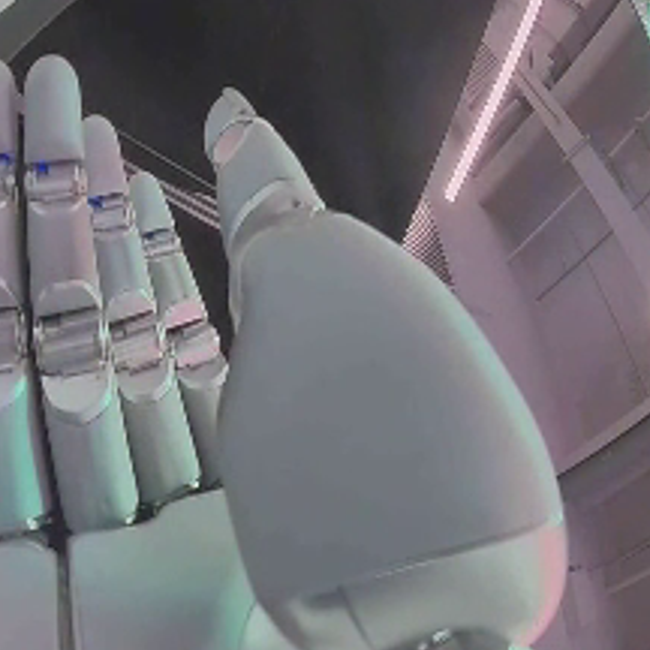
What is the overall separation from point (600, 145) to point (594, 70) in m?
0.569

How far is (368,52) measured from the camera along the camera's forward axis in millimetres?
1154

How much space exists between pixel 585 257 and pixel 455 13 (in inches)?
78.25

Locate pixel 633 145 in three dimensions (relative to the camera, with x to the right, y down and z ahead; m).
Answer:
(2.096, -0.854, 2.191)

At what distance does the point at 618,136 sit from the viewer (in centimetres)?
223.0

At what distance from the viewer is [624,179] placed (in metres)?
2.303

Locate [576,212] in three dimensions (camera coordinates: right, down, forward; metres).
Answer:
(1.821, -0.580, 2.590)

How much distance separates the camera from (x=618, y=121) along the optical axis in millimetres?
2236

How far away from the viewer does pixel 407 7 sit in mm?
1121

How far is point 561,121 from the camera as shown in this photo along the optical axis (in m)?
2.262

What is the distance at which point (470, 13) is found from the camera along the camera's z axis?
1.202 meters

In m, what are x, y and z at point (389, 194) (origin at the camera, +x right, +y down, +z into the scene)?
(0.239, -0.375, 1.434)

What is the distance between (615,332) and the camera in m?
2.307

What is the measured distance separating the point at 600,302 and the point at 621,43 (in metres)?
1.520

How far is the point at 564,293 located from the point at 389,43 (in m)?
2.192

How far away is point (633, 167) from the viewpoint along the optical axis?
2.257 meters

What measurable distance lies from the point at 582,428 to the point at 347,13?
2.467m
